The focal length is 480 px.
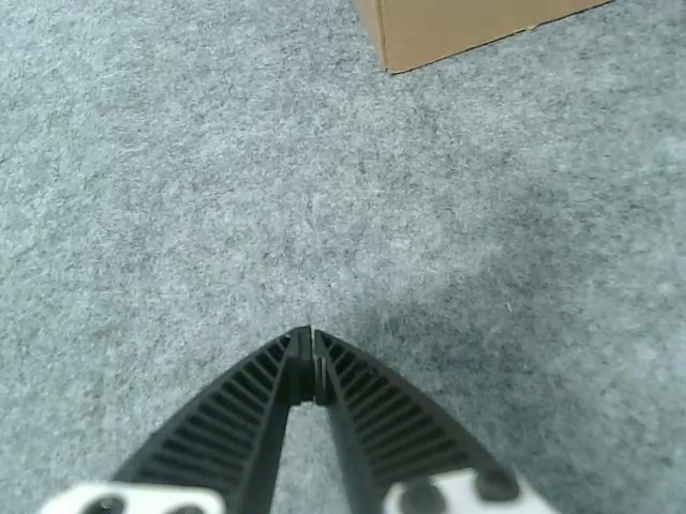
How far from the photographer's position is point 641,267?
0.549ft

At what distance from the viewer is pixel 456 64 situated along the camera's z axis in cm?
21.7

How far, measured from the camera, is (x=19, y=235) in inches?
8.65

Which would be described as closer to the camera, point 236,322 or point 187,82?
point 236,322

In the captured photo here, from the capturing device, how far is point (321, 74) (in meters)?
0.229

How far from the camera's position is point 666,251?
16.8 cm

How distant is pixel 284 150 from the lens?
214 mm

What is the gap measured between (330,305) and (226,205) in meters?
0.066

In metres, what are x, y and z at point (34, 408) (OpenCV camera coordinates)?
(-0.117, 0.058, 0.184)

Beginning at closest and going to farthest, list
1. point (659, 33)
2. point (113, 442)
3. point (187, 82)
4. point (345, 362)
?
1. point (345, 362)
2. point (113, 442)
3. point (659, 33)
4. point (187, 82)

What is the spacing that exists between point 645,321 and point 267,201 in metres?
0.146

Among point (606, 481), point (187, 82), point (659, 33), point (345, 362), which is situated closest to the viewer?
point (345, 362)

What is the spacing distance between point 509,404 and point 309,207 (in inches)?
4.15

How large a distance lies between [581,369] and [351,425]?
10.2cm

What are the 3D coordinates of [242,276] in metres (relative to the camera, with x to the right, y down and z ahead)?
(-0.039, 0.008, 0.192)

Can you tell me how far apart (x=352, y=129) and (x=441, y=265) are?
0.246 ft

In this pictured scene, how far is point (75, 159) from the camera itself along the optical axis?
23.3 cm

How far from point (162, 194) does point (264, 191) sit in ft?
0.154

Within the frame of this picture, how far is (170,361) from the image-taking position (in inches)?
7.18

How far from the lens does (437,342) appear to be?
0.169 meters

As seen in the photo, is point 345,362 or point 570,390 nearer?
point 345,362

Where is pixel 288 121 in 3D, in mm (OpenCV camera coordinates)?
(-24, -62, 221)

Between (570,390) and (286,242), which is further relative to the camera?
(286,242)
